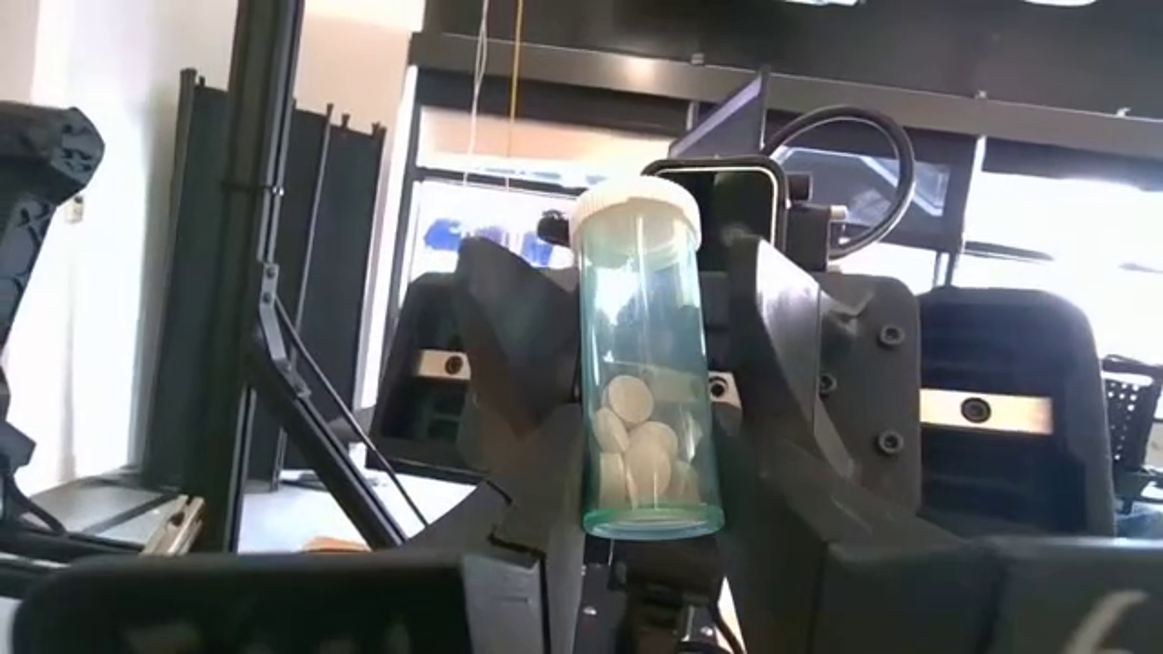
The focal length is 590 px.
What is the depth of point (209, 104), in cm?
246.8
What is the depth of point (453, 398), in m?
0.183
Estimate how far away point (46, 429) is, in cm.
227.5
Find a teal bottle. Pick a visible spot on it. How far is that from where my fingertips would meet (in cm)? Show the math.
Where the fingertips would meet: pixel (649, 428), depth ≈ 10.9 cm
Teal bottle: pixel (640, 371), depth ≈ 9.7 cm
Forward = object depth − fingertip depth = 9.7 − 10.9 = -1.2 cm
Right of the fingertips ≈ -0.3 cm
Down from the fingertips ≈ -1.1 cm
Distance = √(forward² + right² + down²) = √((-1.2)² + (-0.3)² + (-1.1)²) = 1.7 cm
